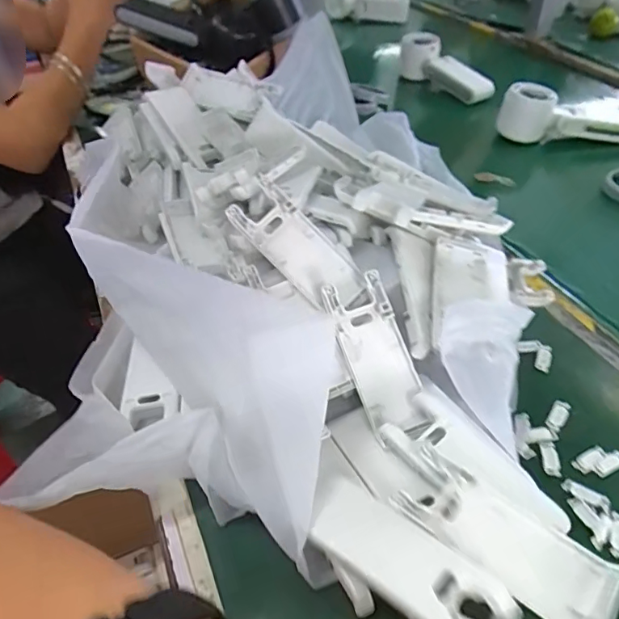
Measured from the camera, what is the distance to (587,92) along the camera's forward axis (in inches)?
30.30

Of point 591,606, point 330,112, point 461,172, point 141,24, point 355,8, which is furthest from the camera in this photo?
point 355,8

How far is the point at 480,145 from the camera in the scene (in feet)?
2.232

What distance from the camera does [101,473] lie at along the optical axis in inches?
10.94

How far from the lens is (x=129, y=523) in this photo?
295mm

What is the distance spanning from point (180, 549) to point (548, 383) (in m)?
0.259

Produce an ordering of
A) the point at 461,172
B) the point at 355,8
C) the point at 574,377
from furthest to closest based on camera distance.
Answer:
the point at 355,8 > the point at 461,172 > the point at 574,377

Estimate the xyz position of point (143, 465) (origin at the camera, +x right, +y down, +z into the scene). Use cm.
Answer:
(-9.3, 8.7, 28.5)

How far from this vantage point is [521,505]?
0.262 metres

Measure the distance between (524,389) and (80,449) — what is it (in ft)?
0.925

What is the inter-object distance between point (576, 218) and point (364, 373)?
20.72 inches

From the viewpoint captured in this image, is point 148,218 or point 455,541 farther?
point 148,218

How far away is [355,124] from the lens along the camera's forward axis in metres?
0.531

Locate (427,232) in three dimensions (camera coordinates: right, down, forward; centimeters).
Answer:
(8.7, -5.7, 37.8)

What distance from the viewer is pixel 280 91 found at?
50.3 centimetres

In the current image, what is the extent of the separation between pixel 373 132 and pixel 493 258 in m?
0.238

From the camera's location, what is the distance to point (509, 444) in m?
0.293

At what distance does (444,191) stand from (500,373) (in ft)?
0.634

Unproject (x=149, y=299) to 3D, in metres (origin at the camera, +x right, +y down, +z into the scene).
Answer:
(-0.102, -0.006, 0.324)

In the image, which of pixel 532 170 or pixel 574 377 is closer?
pixel 574 377

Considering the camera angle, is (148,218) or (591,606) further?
(148,218)

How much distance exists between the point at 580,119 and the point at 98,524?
647mm

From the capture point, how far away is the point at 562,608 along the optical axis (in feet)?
0.768
